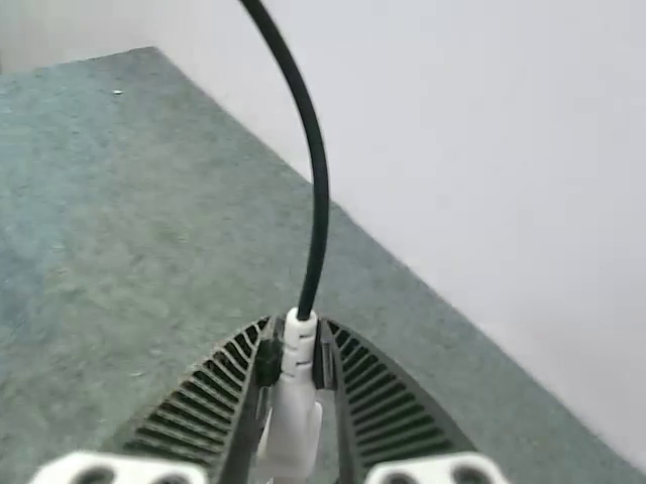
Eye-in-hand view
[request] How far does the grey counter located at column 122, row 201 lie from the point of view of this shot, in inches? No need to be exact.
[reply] ~19 inches.
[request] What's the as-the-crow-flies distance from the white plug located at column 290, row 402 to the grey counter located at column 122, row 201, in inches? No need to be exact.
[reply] ~16 inches.
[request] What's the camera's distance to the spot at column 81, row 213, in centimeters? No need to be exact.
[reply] ~45 centimeters.
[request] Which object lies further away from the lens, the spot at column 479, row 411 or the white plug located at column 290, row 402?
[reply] The spot at column 479, row 411.
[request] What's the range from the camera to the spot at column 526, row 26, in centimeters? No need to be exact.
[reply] ~30 centimeters.
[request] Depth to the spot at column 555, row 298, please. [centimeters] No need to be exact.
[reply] ~38 centimeters.
